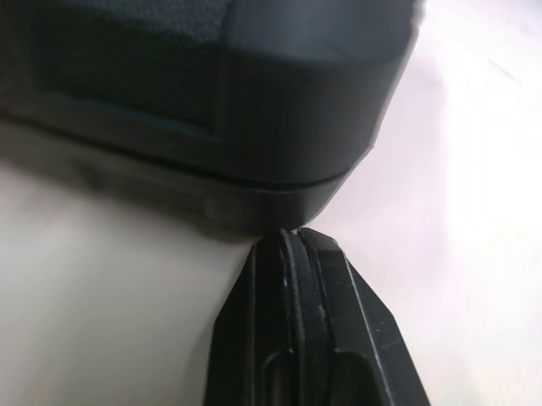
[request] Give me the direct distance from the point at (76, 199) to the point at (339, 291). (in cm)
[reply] They're about 8 cm apart.
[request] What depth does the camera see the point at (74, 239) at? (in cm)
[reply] Looks like 9 cm.
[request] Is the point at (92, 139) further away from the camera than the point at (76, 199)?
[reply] No.
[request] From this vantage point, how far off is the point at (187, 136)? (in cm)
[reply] Close to 6 cm.
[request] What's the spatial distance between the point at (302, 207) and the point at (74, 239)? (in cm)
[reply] That's roughly 6 cm.
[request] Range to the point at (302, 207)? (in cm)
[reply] Maybe 8 cm.
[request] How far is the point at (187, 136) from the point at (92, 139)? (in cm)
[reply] roughly 2 cm
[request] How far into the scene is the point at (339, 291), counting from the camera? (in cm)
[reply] Maybe 6 cm.
